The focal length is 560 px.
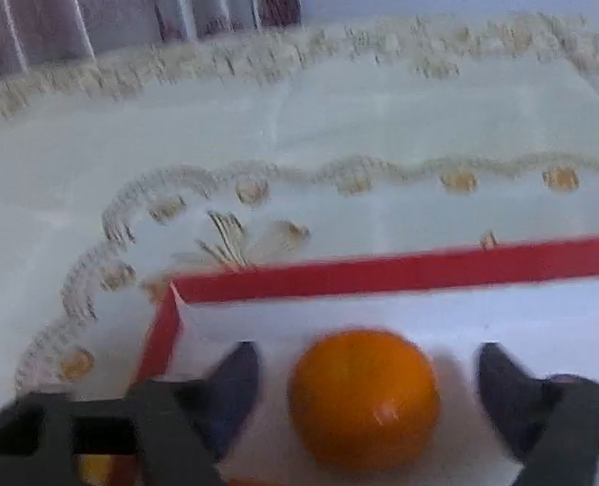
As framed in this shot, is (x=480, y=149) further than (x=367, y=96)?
No

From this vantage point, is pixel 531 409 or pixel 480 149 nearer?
pixel 531 409

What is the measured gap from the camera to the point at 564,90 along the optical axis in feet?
1.070

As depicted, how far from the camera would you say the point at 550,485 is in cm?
6.4

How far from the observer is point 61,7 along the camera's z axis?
0.743 m

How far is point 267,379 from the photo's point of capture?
190mm

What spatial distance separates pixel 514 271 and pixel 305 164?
0.480 ft

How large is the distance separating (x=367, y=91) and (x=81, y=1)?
0.618 meters

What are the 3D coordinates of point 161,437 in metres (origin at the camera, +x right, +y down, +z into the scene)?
(-0.022, 0.031, 0.083)

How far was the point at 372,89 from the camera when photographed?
1.165 ft

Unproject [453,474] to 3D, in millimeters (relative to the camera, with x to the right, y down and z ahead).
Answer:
(44, 70, 152)

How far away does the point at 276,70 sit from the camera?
398 millimetres

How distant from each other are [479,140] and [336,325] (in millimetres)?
156

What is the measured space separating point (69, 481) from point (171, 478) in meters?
0.015

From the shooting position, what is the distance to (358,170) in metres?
0.288

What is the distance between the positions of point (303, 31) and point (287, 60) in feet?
0.201

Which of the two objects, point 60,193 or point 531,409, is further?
point 60,193

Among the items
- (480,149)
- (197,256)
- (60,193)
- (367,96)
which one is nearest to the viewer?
(197,256)

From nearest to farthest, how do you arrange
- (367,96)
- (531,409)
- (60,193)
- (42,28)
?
(531,409) < (60,193) < (367,96) < (42,28)

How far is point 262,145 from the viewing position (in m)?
0.321

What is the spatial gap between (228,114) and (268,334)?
20.0 centimetres

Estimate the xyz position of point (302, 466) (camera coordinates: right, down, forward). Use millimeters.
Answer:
(0, 69, 163)

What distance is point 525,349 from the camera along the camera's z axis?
17.9 cm
